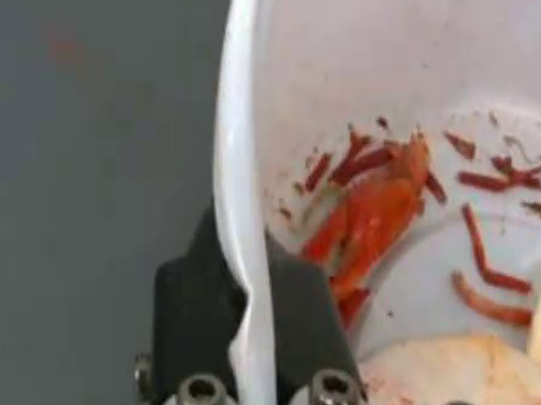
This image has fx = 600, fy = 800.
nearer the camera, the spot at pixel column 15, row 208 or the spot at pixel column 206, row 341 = spot at pixel column 206, row 341
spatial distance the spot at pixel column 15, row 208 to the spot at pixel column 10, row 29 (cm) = 5.9
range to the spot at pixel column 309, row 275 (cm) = 12.6
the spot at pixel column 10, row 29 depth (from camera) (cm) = 22.6
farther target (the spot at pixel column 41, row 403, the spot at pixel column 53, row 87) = spot at pixel column 53, row 87
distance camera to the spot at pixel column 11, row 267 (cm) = 19.7
